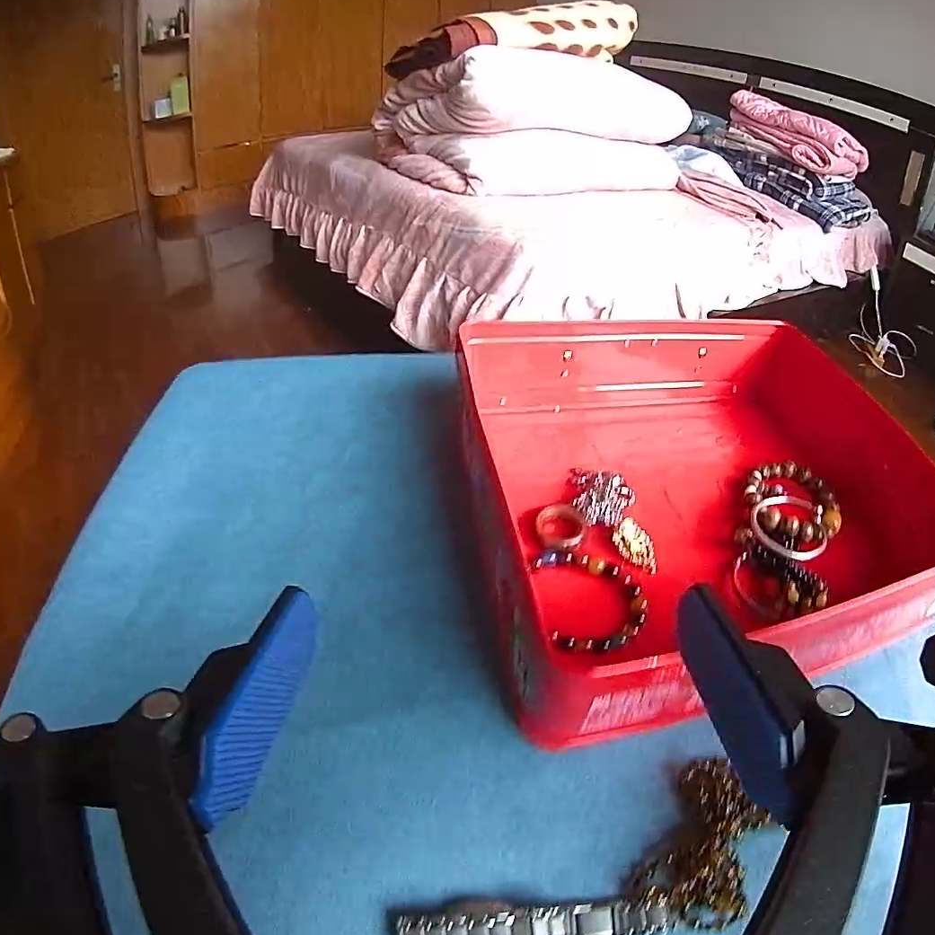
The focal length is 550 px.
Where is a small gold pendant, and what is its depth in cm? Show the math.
Pixel: (632, 542)
Opposite edges: (616, 526), (656, 566)
Size in the image = √((656 - 616)² + (566 - 526)²) = 57 px
Actual size ≈ 3.0 cm
Depth = focal length × actual size / size in the image = 550 × 3.0 / 57 = 28.9 cm
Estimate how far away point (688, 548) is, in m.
0.282
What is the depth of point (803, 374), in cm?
34.7
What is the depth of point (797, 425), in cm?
35.7
